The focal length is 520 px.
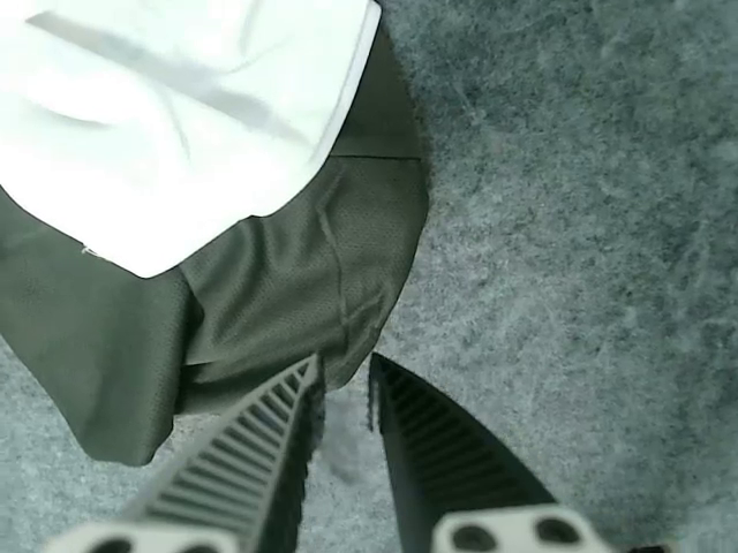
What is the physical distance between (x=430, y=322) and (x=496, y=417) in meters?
0.05

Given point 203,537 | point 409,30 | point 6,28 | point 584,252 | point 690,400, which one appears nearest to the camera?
point 203,537

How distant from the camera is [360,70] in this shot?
6.55 inches

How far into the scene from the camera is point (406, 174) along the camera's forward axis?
0.17 meters

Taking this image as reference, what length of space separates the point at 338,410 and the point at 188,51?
15.1 centimetres

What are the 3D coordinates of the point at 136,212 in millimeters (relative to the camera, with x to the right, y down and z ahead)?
(-68, -19, 155)

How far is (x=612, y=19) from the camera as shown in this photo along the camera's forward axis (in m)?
0.17

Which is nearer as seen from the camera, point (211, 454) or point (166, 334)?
point (211, 454)

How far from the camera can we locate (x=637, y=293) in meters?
0.21

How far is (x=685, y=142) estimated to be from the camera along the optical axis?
18.8cm

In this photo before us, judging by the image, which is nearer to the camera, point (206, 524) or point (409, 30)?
point (206, 524)

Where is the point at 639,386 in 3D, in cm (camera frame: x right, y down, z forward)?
(11.5, 4.6, 22.0)

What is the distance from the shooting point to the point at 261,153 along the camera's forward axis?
15.5 centimetres

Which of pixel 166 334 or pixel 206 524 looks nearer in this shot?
pixel 206 524

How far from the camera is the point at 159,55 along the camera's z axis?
149 mm

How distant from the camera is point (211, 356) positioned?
0.18m

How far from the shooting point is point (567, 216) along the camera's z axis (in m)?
0.20

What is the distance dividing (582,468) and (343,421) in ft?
0.35

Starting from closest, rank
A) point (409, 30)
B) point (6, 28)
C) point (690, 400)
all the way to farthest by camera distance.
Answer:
point (6, 28), point (409, 30), point (690, 400)

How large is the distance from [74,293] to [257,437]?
5.20 inches

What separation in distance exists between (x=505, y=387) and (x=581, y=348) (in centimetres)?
3.5

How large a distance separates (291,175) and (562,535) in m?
0.12

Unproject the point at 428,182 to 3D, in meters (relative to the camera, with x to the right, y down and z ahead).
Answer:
(0.023, -0.035, 0.193)
